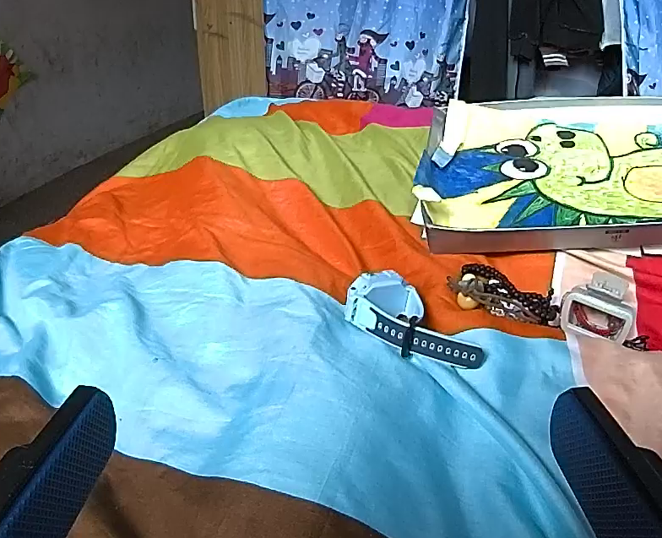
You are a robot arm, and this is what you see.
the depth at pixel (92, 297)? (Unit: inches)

about 16.3 inches

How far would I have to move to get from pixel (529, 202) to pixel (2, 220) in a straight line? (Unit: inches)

about 75.7 inches

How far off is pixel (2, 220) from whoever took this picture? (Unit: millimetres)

about 1726 millimetres

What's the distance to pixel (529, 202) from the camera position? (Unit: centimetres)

about 51.2 centimetres

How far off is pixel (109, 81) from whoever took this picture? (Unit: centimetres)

about 214.7 centimetres

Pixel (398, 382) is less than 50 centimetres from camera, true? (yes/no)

yes

